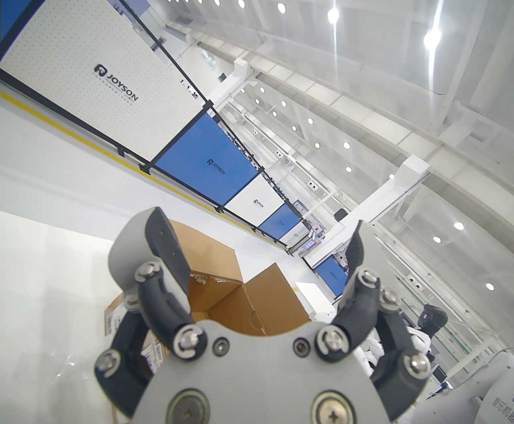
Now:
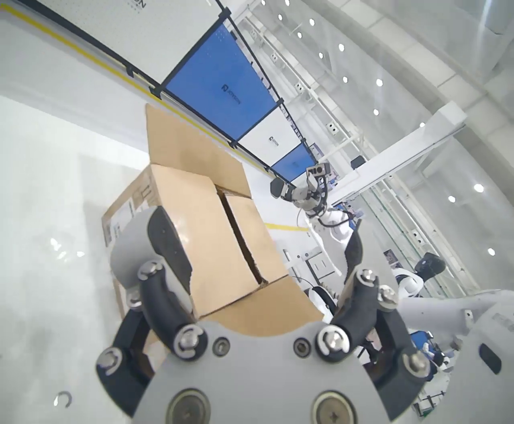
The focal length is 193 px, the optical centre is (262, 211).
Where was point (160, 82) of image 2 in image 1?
[149, 160]
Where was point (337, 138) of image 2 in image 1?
[318, 194]
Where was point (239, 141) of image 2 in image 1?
[225, 206]
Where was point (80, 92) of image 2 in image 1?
[69, 173]
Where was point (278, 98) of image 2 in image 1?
[259, 167]
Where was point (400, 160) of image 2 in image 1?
[379, 209]
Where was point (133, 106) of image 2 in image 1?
[121, 183]
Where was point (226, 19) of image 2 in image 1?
[209, 108]
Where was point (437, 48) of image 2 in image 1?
[392, 112]
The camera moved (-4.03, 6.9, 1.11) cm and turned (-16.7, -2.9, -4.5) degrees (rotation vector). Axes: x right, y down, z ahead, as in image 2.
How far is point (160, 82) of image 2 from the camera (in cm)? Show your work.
Same point in image 1: (149, 160)
Lens distortion: too large to triangulate
Depth ~ 205.3 cm
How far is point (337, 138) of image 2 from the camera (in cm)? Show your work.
Same point in image 1: (318, 194)
Lens distortion: small
Without the rotation = (318, 194) rotated by (16.7, 2.9, 4.5) degrees = (337, 139)
Parallax in y = 139 - 138 = 1 px, too small to triangulate
Depth ~ 618.6 cm
